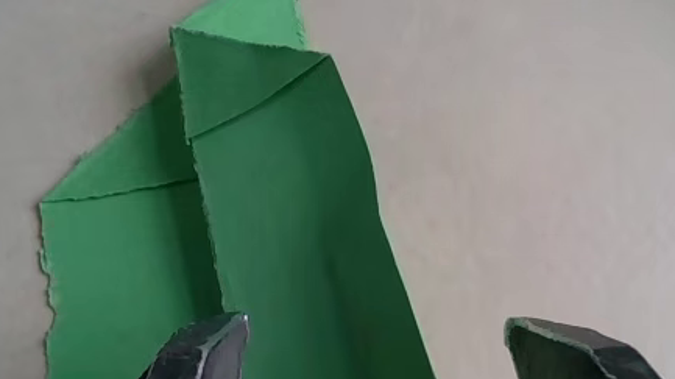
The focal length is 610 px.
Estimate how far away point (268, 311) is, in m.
0.139
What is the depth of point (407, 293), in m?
0.133
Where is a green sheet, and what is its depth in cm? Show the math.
Position in the image: (253, 217)
Endpoints: (45, 270), (374, 197)
Size in the image = sqrt((374 - 45)^2 + (270 - 197)^2) = 337 px
Real size: about 7.7 cm
Depth = focal length * real size / size in the image = 610 * 7.7 / 337 = 13.9 cm
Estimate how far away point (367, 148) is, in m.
0.152
